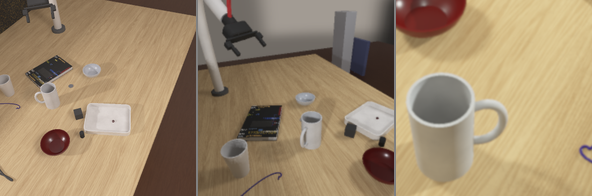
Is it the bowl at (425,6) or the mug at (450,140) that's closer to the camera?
mug
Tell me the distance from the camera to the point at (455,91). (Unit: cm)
47.1
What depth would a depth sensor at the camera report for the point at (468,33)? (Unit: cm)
64.8
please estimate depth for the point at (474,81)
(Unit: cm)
59.5
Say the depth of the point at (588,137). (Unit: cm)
55.0
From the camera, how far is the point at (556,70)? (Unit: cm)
61.3
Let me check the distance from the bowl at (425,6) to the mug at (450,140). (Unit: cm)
30.2
